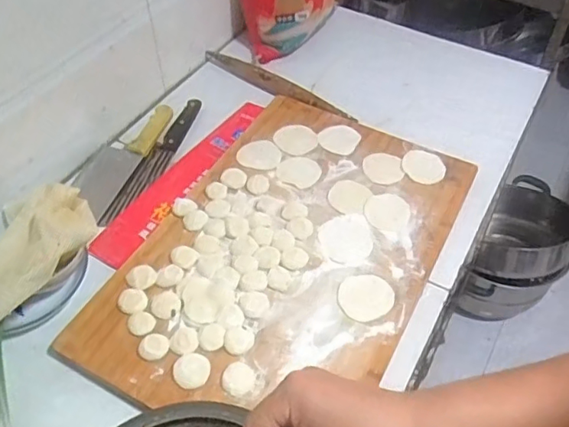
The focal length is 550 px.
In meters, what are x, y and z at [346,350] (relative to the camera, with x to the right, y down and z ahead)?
(0.077, 0.169, 0.679)

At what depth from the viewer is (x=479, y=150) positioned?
1.023 m

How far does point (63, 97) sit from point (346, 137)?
0.455 meters

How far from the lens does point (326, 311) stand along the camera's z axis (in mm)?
715

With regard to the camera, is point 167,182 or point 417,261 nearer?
point 417,261

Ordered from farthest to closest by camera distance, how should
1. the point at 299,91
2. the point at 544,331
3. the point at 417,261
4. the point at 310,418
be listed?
the point at 544,331
the point at 299,91
the point at 417,261
the point at 310,418

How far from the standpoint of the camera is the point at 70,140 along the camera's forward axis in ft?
2.924

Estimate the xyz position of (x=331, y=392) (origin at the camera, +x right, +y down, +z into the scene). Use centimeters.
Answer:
(2.9, 11.2, 34.6)

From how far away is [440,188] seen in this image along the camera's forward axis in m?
0.865

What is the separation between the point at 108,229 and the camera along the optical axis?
82.3 centimetres

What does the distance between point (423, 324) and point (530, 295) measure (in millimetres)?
784

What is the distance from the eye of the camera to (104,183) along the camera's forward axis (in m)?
0.875

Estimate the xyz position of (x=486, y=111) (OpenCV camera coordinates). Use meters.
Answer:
(0.384, -0.194, 1.051)

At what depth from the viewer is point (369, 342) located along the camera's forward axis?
2.252 feet

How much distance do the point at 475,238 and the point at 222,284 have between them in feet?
1.266

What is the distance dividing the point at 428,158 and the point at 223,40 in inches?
19.84

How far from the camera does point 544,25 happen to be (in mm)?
1667

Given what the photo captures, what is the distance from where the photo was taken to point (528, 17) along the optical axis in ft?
5.317

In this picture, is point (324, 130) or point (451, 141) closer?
point (324, 130)

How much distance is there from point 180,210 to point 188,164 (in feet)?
0.437

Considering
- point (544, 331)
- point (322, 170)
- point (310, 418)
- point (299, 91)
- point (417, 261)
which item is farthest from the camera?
point (544, 331)

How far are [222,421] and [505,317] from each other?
1221 mm

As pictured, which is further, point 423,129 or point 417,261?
point 423,129
